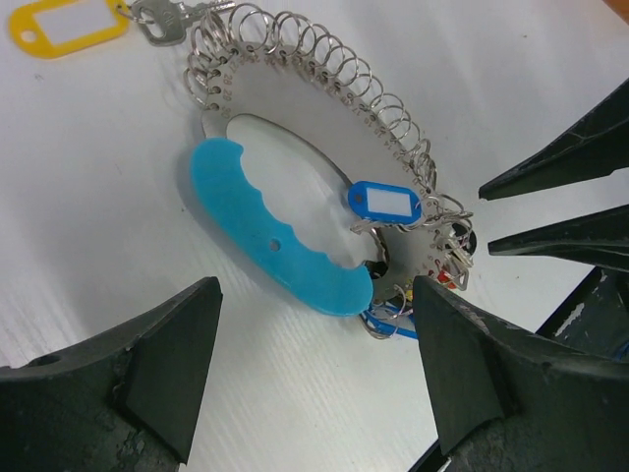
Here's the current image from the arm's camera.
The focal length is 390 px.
> Imagine looking back at the camera from the far side of the scene. Would the yellow tag at <71, 22> be on your right or left compared to the silver key at <173, 19>?
a) right
b) left
a
> Would the silver key at <173, 19> be left of centre in a horizontally flipped copy of this image?
a) yes
b) no
b
> Would a sideways shift to the camera's left take the gripper away from or toward the yellow tag at <71, 22>?
a) away from
b) toward
b
